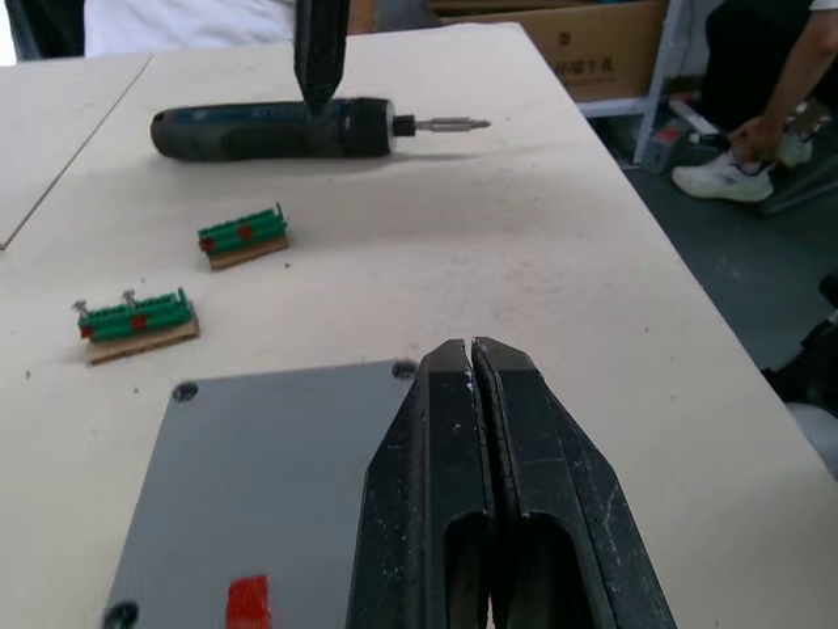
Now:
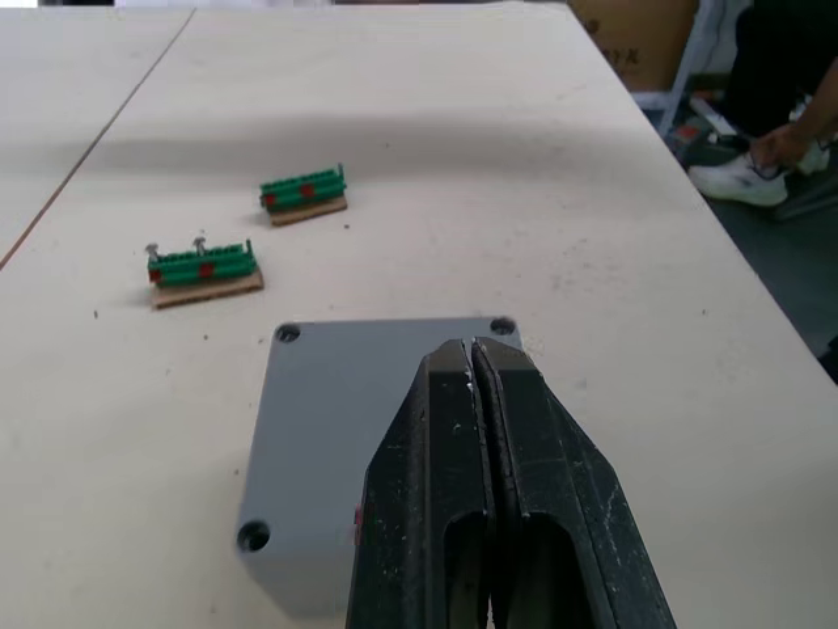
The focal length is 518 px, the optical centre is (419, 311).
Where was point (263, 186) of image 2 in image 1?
[201, 232]
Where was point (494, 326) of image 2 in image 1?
[397, 371]
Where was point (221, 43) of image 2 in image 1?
[176, 88]
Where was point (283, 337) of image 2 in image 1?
[181, 396]
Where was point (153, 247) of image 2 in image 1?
[82, 303]
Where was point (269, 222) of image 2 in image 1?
[208, 266]
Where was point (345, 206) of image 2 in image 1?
[286, 245]
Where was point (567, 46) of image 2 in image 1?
[518, 65]
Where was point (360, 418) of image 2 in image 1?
[245, 482]
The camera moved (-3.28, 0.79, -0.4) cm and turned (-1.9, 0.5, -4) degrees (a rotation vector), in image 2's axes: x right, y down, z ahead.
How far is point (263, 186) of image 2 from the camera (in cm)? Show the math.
In image 1: (201, 232)
Lens distortion: small
Without the rotation = (201, 232) rotated by (1.9, -0.5, 4) degrees = (201, 199)
Parallax in x = 201 - 263 = -62 px
Pixels from centre = 201 - 419 = -218 px
Depth = (focal length * move right - pixels from centre * move ahead) / parallax = (518 * (-3.28) - (-218) * (-0.4)) / (-62) = (-1699.04 - 87.2) / (-62) = -1786.24 / (-62) = 28.8 cm
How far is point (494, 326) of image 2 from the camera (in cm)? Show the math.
In image 1: (397, 371)
Lens distortion: small
Without the rotation = (397, 371) rotated by (1.9, -0.5, 4) degrees = (389, 352)
Parallax in x = 389 - 494 = -105 px
Pixels from centre = 389 - 419 = -30 px
Depth = (focal length * move right - pixels from centre * move ahead) / parallax = (518 * (-3.28) - (-30) * (-0.4)) / (-105) = (-1699.04 - 12) / (-105) = -1711.04 / (-105) = 16.3 cm
